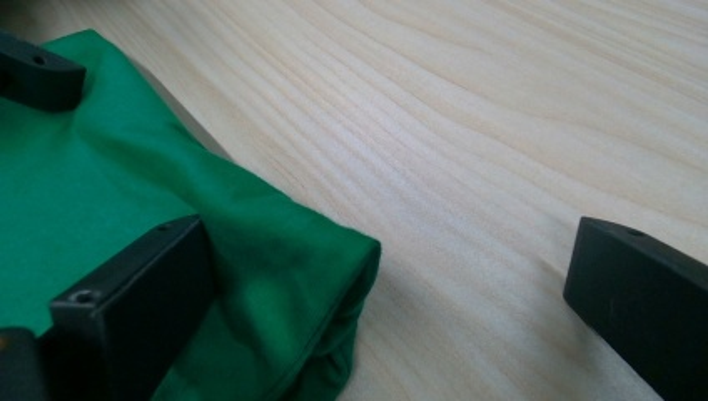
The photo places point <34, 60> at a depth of 0.117 meters.
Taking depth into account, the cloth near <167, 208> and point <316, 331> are 0.054 meters apart.
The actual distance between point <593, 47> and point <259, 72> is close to 0.132 meters.
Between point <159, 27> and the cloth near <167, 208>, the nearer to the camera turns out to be the cloth near <167, 208>.
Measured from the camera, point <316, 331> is 0.079 meters away.
